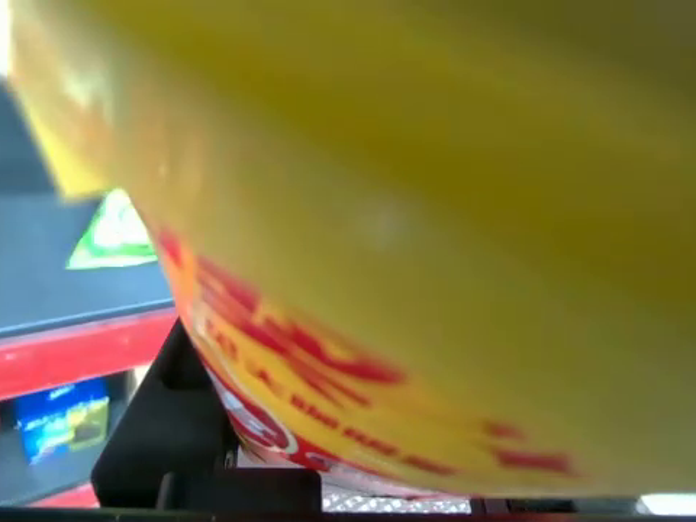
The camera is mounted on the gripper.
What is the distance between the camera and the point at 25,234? around 33.8 cm
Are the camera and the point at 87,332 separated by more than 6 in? yep
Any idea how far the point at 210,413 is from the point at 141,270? around 31.9 cm
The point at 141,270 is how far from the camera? around 36.1 cm
